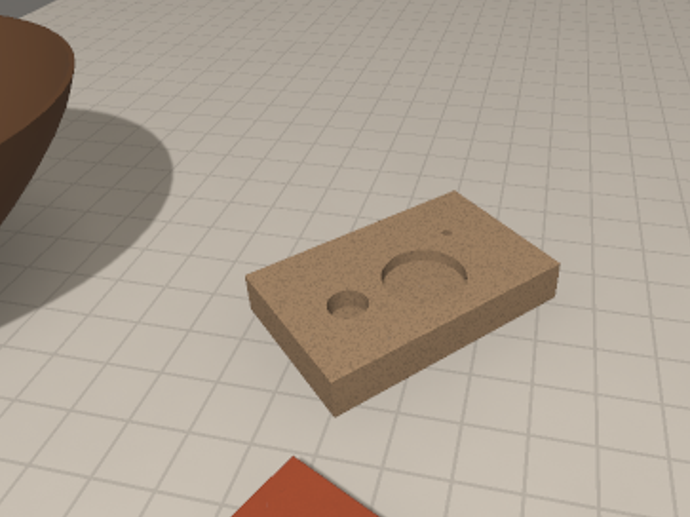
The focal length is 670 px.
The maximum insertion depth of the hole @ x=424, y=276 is 0.2 in.
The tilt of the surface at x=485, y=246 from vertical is 90°.
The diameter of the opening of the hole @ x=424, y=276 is 1.4 in.
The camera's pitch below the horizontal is 38°.
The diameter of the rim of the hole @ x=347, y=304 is 0.6 in.
